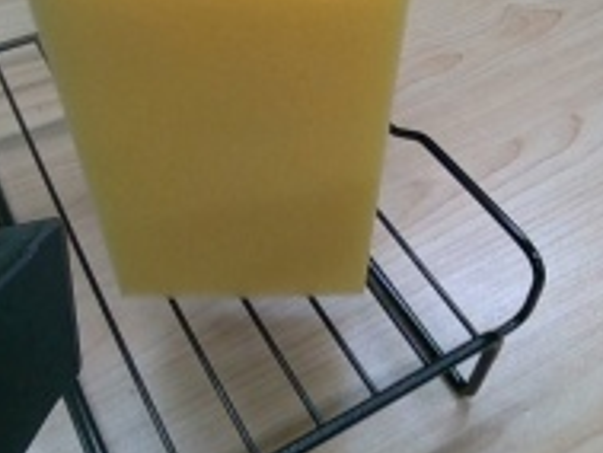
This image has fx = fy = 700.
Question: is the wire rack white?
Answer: no, it's black.

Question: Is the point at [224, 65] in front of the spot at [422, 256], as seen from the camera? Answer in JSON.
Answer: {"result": true}

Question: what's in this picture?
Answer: a yellow sponge-like block is over a black wire rack on a light wood-look surface, with a dark object at the left edge.

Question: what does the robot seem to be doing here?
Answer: it seems to be placing a yellow block on a wire rack or picking it up from there.

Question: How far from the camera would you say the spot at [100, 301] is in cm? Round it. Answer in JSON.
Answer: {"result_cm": 23}

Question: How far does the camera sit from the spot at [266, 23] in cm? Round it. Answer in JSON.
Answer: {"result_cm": 13}

